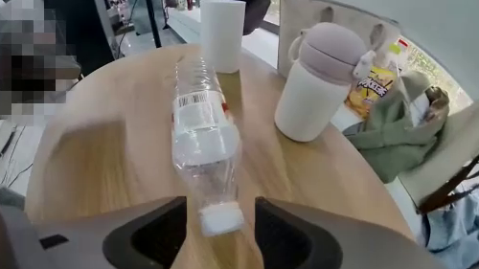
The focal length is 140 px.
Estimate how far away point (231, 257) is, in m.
0.101
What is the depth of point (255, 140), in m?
0.180
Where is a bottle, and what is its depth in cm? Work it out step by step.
Location: (207, 145)
Edge pixels: (172, 147), (240, 145)
Span in pixels = sqrt((240 - 172)^2 + (147 - 145)^2) = 68 px
Physical span ≈ 5.3 cm
Distance from the camera = focal length * physical span / span in pixels = 140 * 5.3 / 68 = 10.9 cm
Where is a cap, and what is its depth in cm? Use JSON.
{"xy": [221, 217], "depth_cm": 8.5}
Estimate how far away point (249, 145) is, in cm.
17.4
